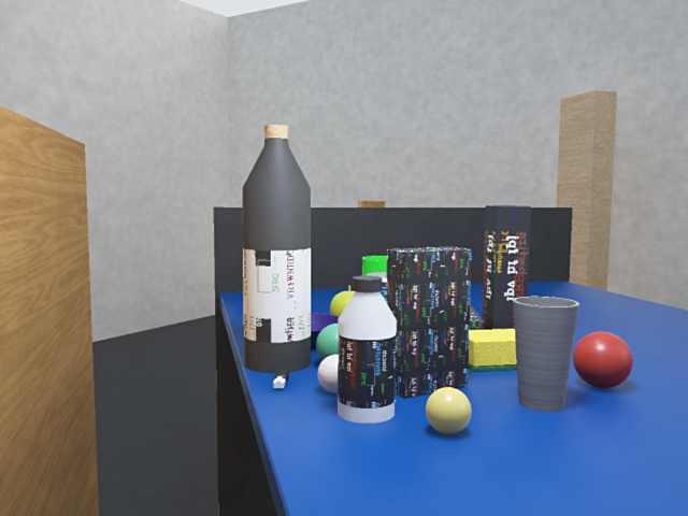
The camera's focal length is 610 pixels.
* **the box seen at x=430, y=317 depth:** 27 in
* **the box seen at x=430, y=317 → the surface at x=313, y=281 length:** 31 in
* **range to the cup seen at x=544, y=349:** 25 in
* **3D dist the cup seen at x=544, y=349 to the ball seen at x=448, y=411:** 5 in
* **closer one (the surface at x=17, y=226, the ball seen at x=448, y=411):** the ball seen at x=448, y=411
